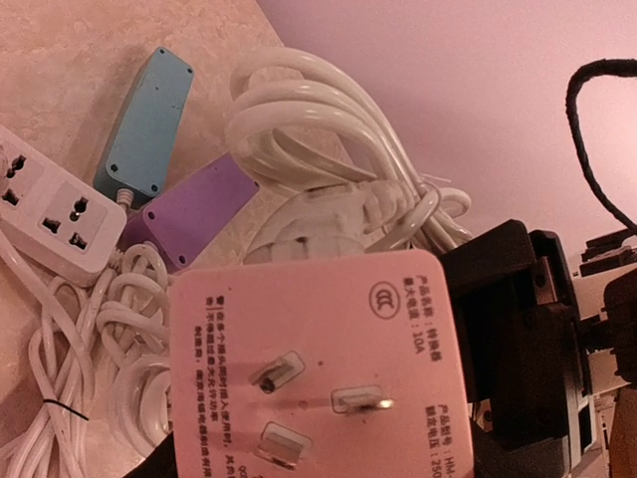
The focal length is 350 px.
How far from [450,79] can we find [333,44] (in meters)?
0.234

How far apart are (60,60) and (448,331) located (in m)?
0.338

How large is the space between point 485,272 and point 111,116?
0.302m

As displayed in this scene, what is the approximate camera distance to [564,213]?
0.603 m

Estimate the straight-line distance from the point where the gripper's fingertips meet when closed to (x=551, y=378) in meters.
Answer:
0.084

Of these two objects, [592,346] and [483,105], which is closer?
[592,346]

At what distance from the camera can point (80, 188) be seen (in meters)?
0.193

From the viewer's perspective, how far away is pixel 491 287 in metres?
0.135

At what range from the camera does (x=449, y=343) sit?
64 millimetres

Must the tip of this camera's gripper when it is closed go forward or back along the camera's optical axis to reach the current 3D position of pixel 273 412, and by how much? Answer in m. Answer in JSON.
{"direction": "back", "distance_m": 0.035}

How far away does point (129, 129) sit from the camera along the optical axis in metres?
0.238

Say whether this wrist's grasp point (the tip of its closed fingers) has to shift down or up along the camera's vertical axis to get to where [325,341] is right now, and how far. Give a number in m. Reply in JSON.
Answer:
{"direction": "up", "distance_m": 0.032}

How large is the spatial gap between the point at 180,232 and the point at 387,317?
8.56 inches

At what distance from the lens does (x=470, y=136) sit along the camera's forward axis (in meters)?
0.609

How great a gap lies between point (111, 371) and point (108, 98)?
0.747ft

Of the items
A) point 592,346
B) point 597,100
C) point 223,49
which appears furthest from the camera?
point 597,100

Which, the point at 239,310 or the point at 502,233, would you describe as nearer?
the point at 239,310

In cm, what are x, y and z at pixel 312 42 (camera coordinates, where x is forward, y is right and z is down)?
(62.7, -1.5, -39.3)

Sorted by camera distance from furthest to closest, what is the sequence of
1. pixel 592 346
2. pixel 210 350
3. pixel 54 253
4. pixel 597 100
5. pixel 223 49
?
1. pixel 597 100
2. pixel 223 49
3. pixel 54 253
4. pixel 592 346
5. pixel 210 350

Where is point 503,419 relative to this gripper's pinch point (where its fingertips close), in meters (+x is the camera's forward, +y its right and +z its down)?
(0.024, 0.074, 0.023)

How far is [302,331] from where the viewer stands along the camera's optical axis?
2.54 inches

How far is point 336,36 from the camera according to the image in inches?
23.87

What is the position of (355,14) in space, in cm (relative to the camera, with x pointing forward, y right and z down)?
(57.1, 6.8, -42.6)

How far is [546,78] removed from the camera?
497 mm

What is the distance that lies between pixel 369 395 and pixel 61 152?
0.889 feet

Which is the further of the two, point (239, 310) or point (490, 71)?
point (490, 71)

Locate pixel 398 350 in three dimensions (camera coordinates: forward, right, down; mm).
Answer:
(63, 15, 21)
